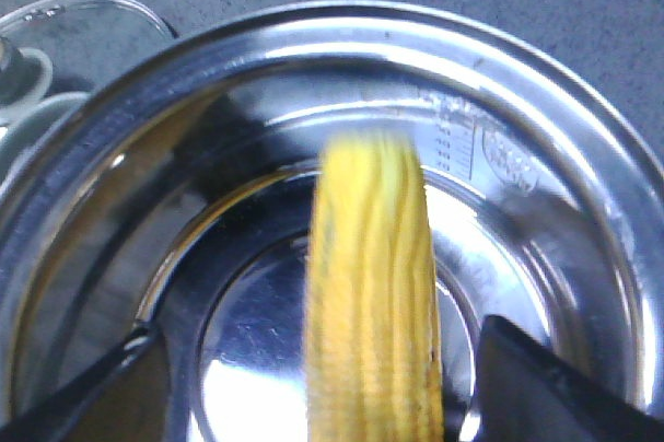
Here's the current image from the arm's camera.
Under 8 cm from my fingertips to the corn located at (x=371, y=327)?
yes
